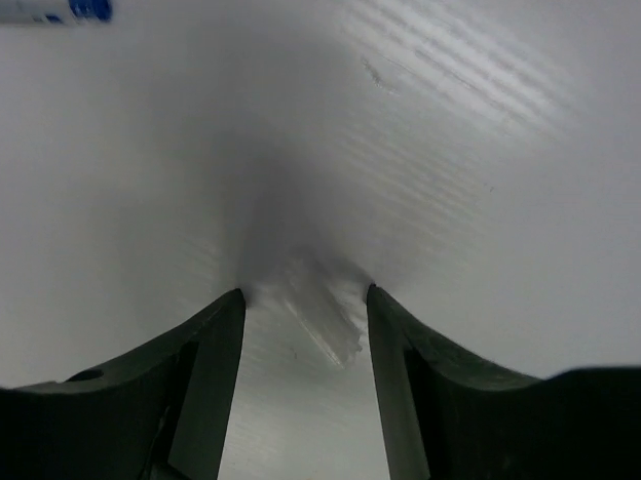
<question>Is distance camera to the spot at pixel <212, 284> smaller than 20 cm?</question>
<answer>Yes.</answer>
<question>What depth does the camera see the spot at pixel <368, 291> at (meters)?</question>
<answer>0.146 m.</answer>
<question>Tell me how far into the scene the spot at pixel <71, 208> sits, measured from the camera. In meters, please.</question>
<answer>0.139 m.</answer>
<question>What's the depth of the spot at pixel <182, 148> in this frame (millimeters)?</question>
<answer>131 mm.</answer>
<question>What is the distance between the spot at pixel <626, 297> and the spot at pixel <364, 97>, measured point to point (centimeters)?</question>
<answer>12.4 cm.</answer>
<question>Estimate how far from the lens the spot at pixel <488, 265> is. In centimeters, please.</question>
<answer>14.6 cm.</answer>
